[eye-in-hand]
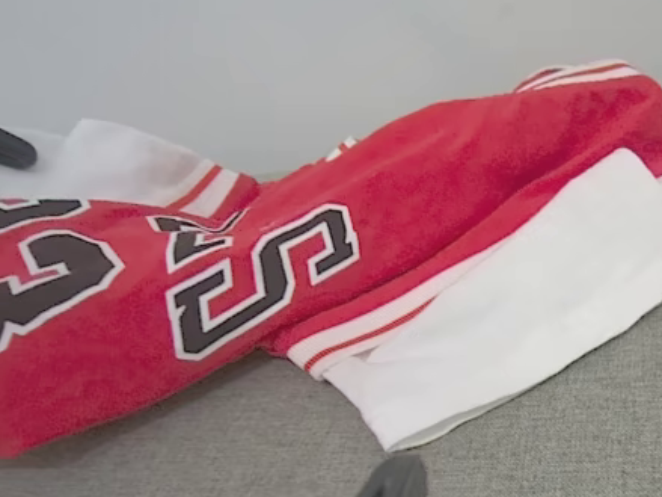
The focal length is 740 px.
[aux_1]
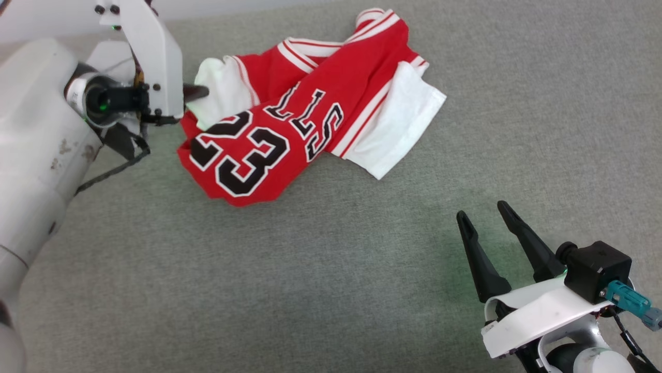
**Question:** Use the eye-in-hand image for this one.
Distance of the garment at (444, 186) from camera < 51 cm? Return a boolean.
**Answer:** True

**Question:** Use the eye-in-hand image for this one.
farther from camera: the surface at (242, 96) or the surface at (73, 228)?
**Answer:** The surface at (242, 96)

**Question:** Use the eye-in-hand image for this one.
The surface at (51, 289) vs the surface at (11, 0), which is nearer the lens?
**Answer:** The surface at (51, 289)

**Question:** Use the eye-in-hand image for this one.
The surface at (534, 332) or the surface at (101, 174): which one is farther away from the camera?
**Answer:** The surface at (101, 174)

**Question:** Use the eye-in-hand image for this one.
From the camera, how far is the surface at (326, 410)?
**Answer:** 25.4 cm

